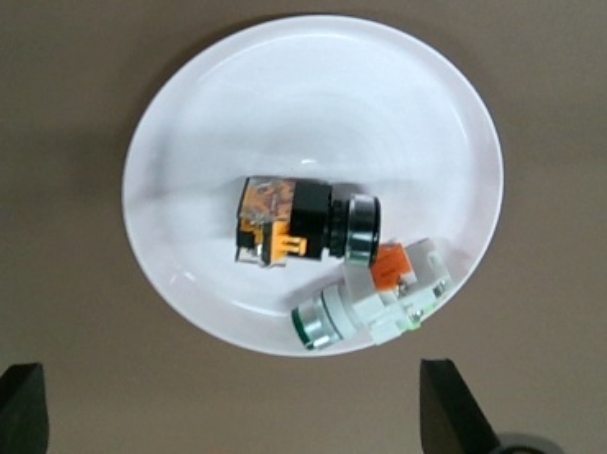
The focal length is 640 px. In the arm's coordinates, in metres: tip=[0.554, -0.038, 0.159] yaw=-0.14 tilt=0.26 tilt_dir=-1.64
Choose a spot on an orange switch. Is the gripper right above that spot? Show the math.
Orange switch: pixel (302, 218)
Spot straight below the gripper: (242, 143)
Offset right in the image ≈ 0.027 m
Offset up in the image ≈ -0.025 m
Image right, in the arm's axes = (cos(yaw), sin(yaw)) = (cos(-0.14), sin(-0.14)) = (0.990, -0.140)
Image up, in the arm's axes = (-sin(yaw), cos(yaw)) = (0.140, 0.990)
Move = offset right × image right + offset up × image up = 0.027 × (0.990, -0.140) + (-0.025) × (0.140, 0.990) = (0.023, -0.029) m
Goal = tip + move = (0.554, -0.038) + (0.023, -0.029) = (0.577, -0.067) m
Length of the move = √(0.023² + (-0.029)²) = 0.037 m
Lined up (within 0.02 m)? 0.037 ≥ 0.02, so no
